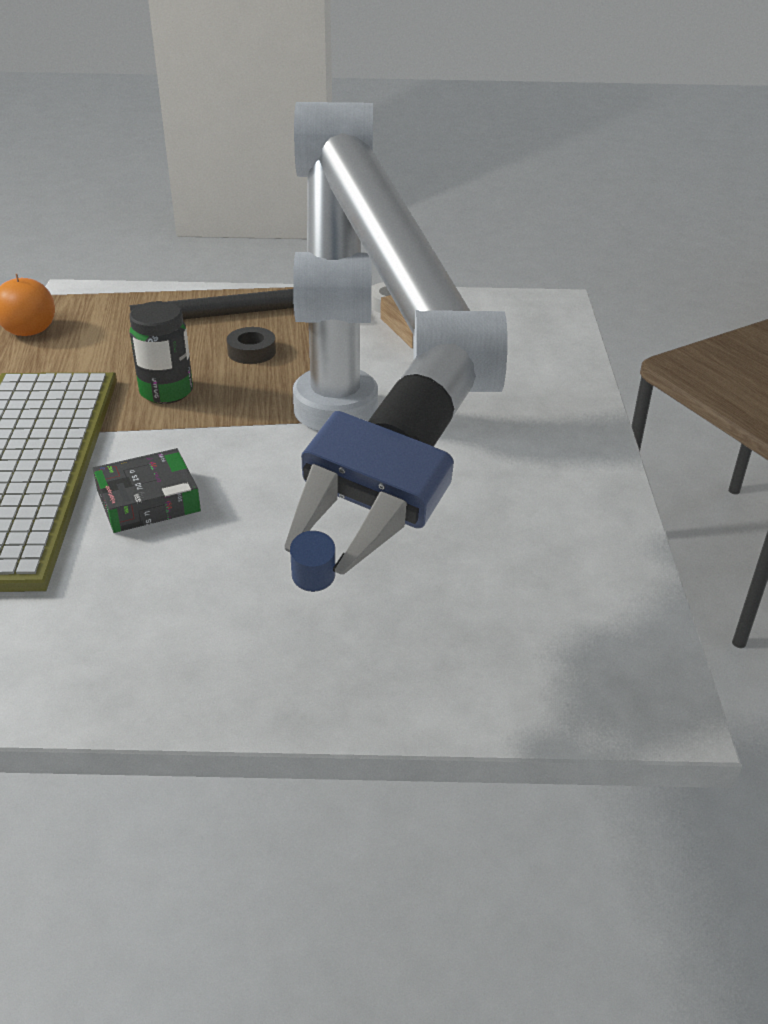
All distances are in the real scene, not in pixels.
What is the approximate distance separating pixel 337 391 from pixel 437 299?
0.733 ft

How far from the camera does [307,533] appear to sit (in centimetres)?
72.4

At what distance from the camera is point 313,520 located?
75.1cm

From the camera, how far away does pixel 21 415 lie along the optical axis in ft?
3.509

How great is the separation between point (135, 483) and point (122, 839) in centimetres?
93.7

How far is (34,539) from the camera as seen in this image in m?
0.908

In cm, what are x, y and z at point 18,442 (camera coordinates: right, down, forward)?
(-37.4, -7.1, 102.9)

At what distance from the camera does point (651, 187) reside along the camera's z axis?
4.088 meters

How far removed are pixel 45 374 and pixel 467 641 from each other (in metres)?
0.603

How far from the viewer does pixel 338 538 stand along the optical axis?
94.2 cm

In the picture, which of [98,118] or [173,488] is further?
[98,118]

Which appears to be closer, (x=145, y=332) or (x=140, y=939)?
(x=145, y=332)

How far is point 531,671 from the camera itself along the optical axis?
0.813 meters

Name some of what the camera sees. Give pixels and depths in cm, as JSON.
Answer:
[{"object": "cylinder", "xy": [312, 561], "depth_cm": 70.8}, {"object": "box", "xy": [146, 490], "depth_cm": 94.9}]

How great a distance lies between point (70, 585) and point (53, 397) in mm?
297

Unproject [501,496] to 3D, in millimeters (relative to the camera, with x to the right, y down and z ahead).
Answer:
(117, -15, 997)

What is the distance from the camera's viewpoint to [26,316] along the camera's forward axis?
1.202m

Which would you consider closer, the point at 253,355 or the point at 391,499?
the point at 391,499
